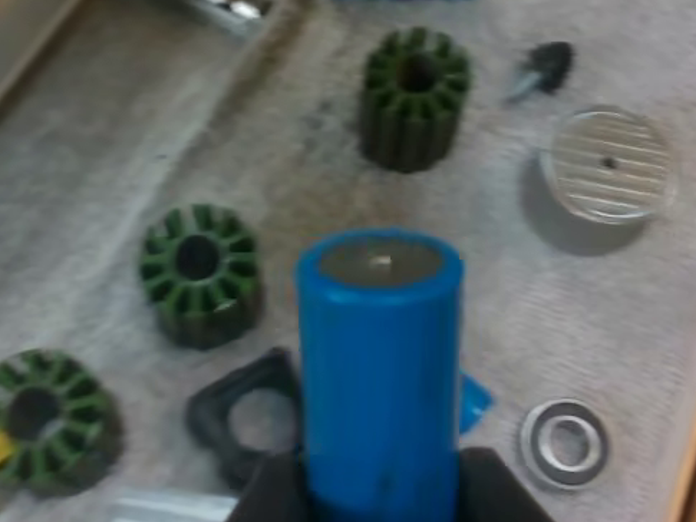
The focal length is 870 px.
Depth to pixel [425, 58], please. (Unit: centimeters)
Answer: 31.9
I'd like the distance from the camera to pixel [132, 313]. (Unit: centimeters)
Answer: 31.8
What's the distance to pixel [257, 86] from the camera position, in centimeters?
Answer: 35.6
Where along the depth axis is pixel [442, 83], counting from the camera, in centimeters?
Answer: 31.4
